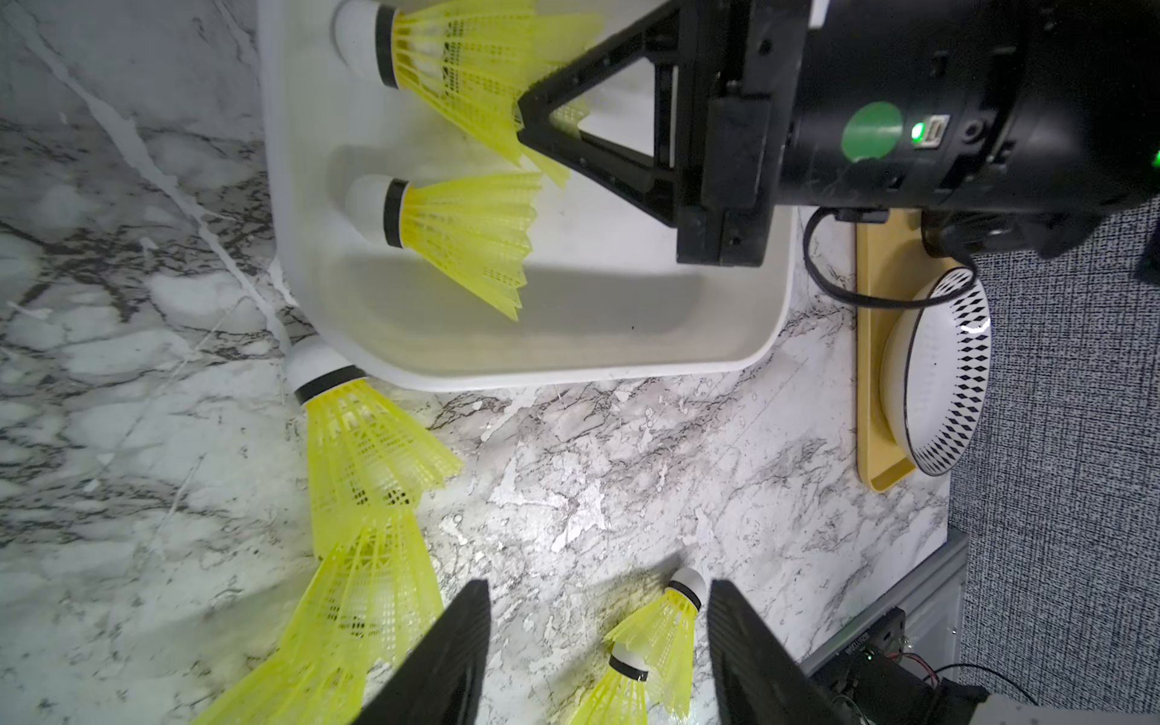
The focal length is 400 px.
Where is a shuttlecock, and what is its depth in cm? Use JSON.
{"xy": [465, 220], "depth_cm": 16.7}
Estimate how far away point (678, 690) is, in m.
0.253
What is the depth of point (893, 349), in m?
0.404
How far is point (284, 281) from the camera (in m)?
0.171
